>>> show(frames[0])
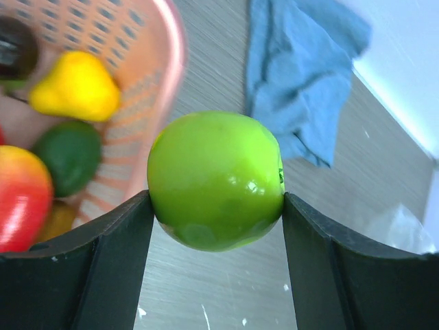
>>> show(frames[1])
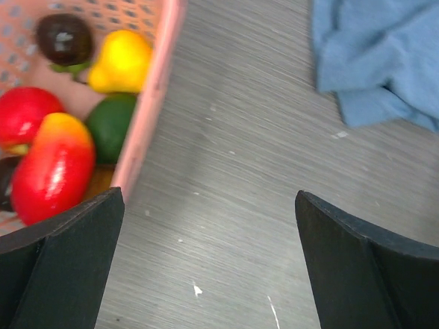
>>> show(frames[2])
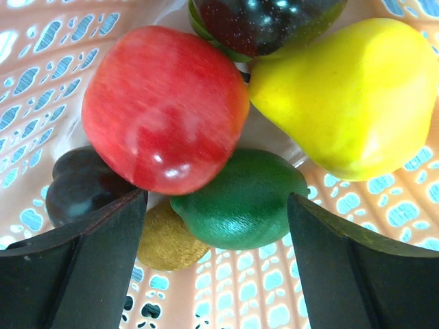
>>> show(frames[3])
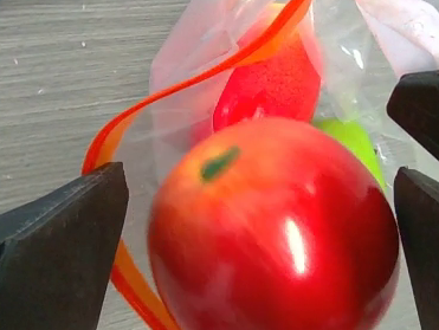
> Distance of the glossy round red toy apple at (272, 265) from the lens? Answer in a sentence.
The camera sees the glossy round red toy apple at (272, 265) at a depth of 11.3 cm.
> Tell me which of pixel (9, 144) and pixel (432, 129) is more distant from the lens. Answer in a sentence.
Of pixel (9, 144) and pixel (432, 129), the more remote from the camera is pixel (9, 144).
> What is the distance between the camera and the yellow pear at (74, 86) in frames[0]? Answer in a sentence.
The depth of the yellow pear at (74, 86) in frames[0] is 26.9 cm.
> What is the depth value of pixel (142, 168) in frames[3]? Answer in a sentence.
The photo places pixel (142, 168) in frames[3] at a depth of 31.1 cm.
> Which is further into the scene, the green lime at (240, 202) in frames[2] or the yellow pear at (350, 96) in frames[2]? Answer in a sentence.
Depth comparison of the green lime at (240, 202) in frames[2] and the yellow pear at (350, 96) in frames[2]: the farther is the green lime.
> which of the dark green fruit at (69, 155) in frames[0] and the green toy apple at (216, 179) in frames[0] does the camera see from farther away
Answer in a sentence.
Of the dark green fruit at (69, 155) in frames[0] and the green toy apple at (216, 179) in frames[0], the one sitting further away is the dark green fruit.
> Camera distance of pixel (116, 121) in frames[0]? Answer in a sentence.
Along the camera's viewing axis, pixel (116, 121) in frames[0] is 30.9 cm out.
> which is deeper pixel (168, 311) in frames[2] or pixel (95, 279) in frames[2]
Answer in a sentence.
From the camera's viewpoint, the farther of pixel (168, 311) in frames[2] and pixel (95, 279) in frames[2] is pixel (168, 311) in frames[2].
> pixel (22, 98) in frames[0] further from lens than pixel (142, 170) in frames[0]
yes
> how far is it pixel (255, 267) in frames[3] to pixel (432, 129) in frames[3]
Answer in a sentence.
Pixel (255, 267) in frames[3] and pixel (432, 129) in frames[3] are 5.5 cm apart.
